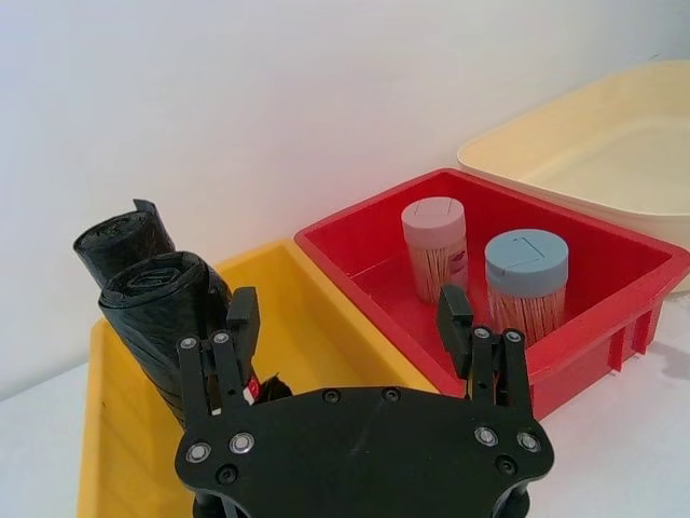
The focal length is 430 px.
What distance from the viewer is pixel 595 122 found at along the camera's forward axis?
1.926 ft

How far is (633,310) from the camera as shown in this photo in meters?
0.237

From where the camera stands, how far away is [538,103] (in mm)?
578

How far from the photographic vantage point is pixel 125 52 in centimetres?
33.2

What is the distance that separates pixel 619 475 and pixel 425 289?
0.587ft

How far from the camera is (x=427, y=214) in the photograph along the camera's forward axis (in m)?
0.336

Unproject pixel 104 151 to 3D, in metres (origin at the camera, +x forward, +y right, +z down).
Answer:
(0.347, -0.198, -0.090)

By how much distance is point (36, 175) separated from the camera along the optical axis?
1.076ft

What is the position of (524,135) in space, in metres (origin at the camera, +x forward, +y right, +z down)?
(0.545, 0.233, -0.162)

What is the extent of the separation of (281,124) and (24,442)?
34.8 centimetres

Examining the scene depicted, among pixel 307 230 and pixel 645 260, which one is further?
pixel 307 230

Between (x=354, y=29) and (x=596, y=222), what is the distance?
28.7 centimetres

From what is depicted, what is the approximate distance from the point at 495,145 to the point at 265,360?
0.378 meters

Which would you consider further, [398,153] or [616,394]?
[398,153]

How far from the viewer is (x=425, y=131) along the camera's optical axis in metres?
0.504

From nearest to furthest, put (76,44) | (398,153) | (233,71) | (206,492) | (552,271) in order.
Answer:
1. (206,492)
2. (552,271)
3. (76,44)
4. (233,71)
5. (398,153)

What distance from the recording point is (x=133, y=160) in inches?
14.14

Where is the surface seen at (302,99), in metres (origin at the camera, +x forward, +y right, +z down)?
(0.415, -0.041, -0.158)

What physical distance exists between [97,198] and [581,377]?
0.391 m

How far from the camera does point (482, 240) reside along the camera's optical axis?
40.6 centimetres

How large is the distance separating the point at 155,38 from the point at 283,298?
241mm

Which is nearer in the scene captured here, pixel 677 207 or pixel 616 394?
pixel 616 394

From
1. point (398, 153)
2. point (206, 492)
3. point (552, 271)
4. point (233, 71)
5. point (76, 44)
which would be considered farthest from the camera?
point (398, 153)
